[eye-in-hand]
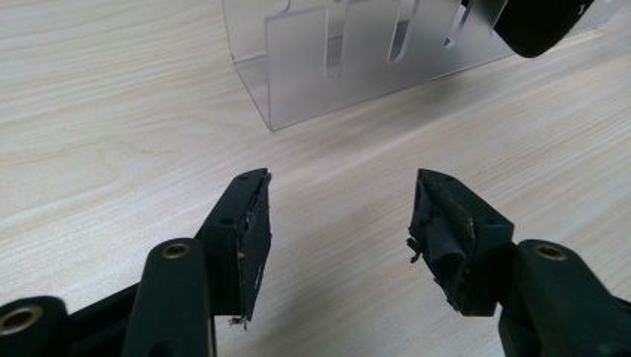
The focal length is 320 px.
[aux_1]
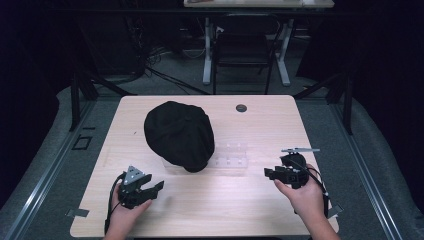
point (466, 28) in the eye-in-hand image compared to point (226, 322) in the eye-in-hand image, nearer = point (226, 322) in the eye-in-hand image
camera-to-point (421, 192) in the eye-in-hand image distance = 102 mm
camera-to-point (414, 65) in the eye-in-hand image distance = 195 mm
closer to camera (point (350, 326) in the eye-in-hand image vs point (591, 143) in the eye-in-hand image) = point (350, 326) in the eye-in-hand image
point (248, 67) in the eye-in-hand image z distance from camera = 210 mm
